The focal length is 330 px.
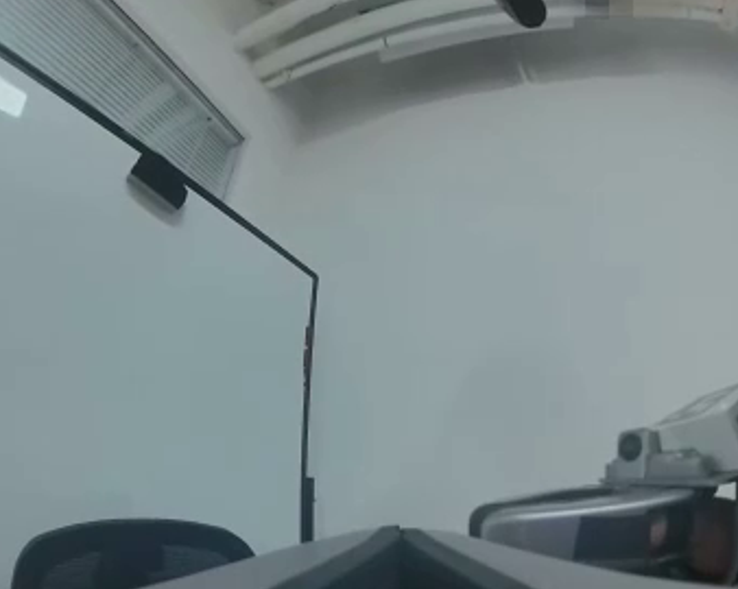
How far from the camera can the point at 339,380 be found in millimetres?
1002

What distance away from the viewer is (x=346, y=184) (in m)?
1.377

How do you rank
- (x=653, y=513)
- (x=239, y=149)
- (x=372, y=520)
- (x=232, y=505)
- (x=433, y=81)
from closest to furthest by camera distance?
(x=653, y=513) < (x=232, y=505) < (x=372, y=520) < (x=239, y=149) < (x=433, y=81)

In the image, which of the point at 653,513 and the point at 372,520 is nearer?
the point at 653,513

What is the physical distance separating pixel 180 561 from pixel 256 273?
1.969 ft

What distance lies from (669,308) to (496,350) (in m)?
0.529

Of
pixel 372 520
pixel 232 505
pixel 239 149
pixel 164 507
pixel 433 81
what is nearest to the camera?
pixel 164 507

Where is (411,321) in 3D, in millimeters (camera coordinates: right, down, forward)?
(129, 81, 1000)

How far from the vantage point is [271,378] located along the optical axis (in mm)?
742

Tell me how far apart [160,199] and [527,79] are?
4.932 feet

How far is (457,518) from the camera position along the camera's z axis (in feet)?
2.306

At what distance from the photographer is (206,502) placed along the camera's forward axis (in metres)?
0.502

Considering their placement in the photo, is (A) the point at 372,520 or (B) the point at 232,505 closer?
(B) the point at 232,505

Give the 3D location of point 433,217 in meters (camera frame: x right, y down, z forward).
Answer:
(0.219, -0.273, 1.145)

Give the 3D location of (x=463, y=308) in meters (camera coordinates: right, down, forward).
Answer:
(0.281, 0.037, 0.957)

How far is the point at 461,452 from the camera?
30.62 inches

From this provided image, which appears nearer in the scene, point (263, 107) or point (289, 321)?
point (289, 321)

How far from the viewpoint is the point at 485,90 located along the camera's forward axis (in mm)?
1370

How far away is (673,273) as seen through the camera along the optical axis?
0.767 meters

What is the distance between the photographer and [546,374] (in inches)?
30.99

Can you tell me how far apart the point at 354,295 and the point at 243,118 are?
2.957 feet

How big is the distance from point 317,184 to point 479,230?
742mm

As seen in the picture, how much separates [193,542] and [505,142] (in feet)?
4.776
